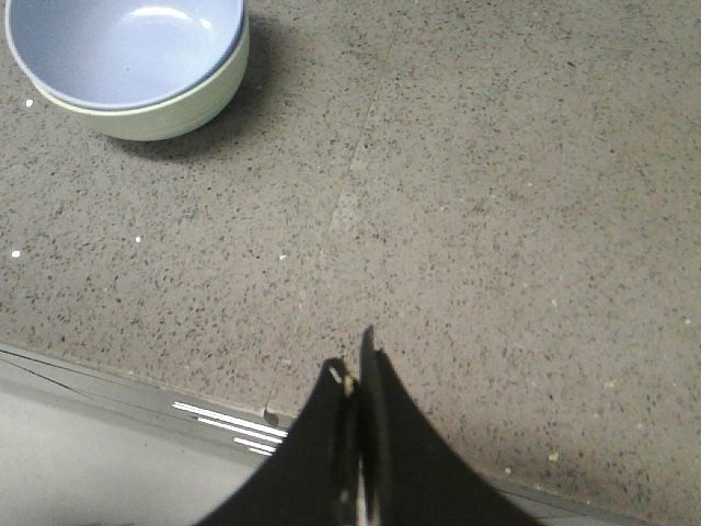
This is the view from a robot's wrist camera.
[request] The point at [362, 99] and the point at [641, 341]: which of them is farther from the lens?
[reply] The point at [362, 99].
[request] Quick one: the point at [641, 338] or the point at [203, 209], which is farther out from the camera?
[reply] The point at [203, 209].
[request] I'd like the distance from the camera to the point at [615, 278]. Give it in cm. A rough figure will do.
[reply] 30 centimeters.
[request] Tell me how far into the scene the point at [219, 89] sits, measured from the camera. Give it in cm. A rough figure will do.
[reply] 32 centimeters.
[request] How far are the point at [362, 99] and the point at [641, 338] from each other (cm)? A rough figure will do.
[reply] 22 centimeters.
[request] I want to know how far the point at [487, 162] is from the camera. Give it in cm. A rough figure will do.
[reply] 33 centimeters.
